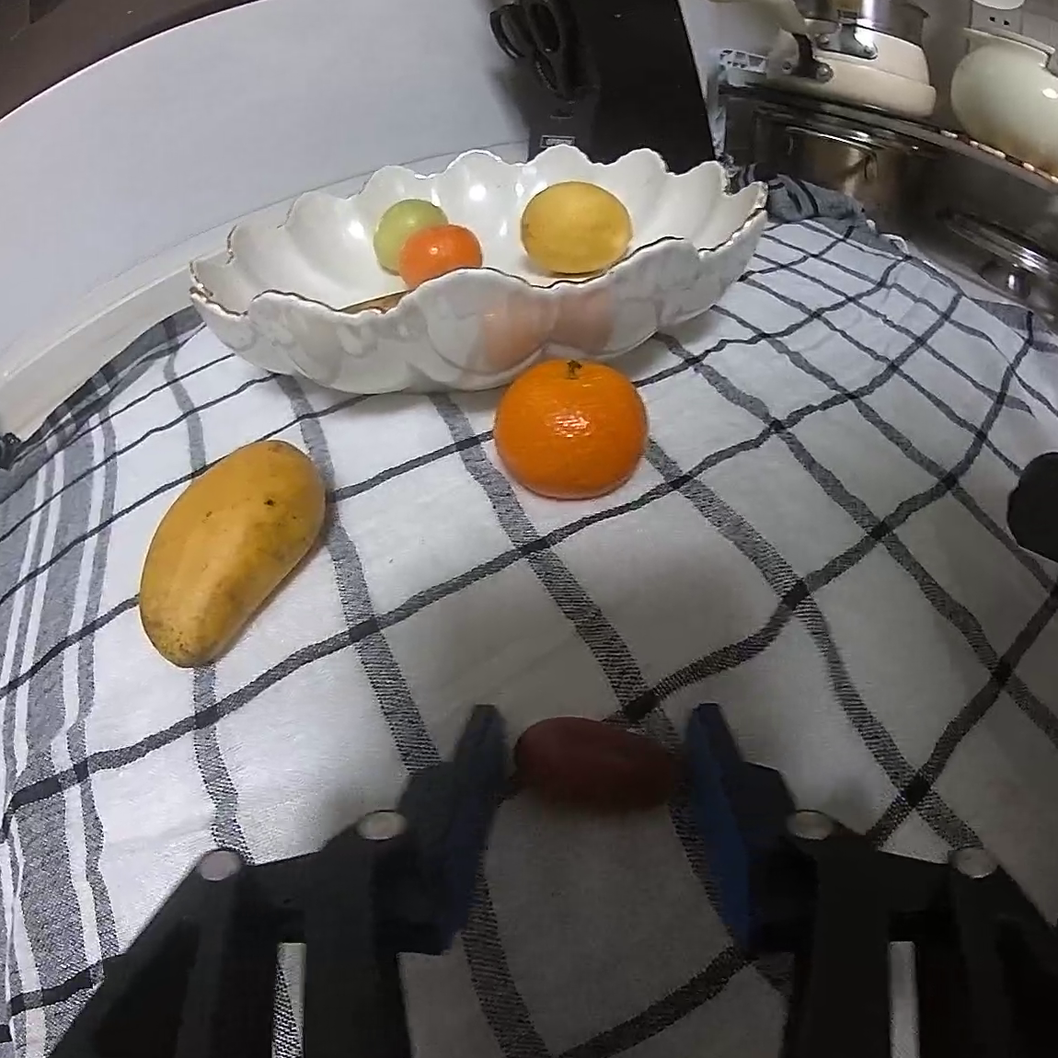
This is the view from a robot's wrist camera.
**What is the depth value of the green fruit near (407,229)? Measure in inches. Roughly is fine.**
Approximately 11 in.

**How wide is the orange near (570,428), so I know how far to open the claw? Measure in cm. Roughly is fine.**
The orange near (570,428): about 5 cm.

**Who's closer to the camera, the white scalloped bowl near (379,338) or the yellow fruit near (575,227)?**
The white scalloped bowl, it seems.

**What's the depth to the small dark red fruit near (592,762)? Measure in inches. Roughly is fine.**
Depth: 4 in.

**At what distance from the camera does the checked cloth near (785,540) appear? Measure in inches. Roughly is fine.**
Looks like 7 in.

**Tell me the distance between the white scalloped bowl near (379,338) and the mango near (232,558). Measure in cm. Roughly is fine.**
Best guess: 8 cm.

